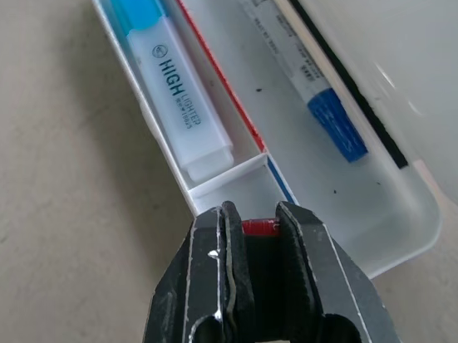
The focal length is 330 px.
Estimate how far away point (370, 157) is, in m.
0.14
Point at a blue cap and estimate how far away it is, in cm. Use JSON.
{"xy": [137, 6], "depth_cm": 15.7}
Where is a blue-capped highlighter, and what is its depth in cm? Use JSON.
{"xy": [199, 139], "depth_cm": 13.7}
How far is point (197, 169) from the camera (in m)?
0.13
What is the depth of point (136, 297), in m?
0.14
